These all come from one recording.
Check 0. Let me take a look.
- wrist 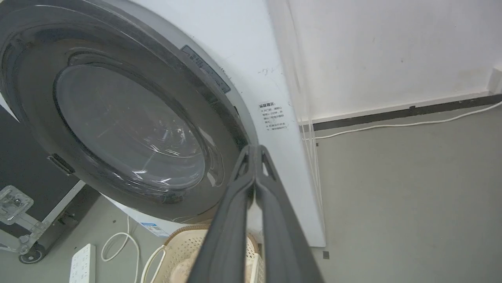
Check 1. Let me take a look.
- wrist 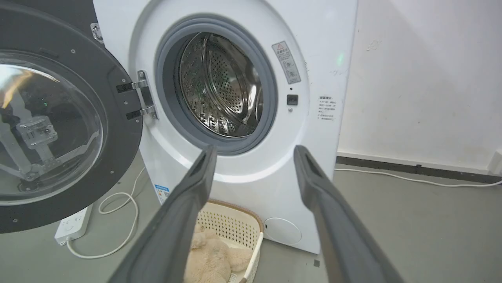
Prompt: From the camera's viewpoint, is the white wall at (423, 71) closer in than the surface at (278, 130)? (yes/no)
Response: No

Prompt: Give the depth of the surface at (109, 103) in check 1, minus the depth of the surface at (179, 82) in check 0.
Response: 25.9 cm

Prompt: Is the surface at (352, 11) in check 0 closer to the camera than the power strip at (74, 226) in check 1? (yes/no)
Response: Yes

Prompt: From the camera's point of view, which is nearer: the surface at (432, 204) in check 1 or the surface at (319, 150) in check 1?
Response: The surface at (319, 150) in check 1

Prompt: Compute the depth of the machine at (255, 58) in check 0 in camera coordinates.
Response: 22.3 cm

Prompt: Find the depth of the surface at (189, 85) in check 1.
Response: 61.3 cm

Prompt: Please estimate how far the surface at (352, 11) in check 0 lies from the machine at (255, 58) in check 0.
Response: 58.6 cm

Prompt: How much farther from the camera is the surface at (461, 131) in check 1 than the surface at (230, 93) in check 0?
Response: 47.7 cm

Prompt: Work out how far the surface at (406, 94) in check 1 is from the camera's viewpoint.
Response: 74.6 cm

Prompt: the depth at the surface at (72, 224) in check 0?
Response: 99.9 cm

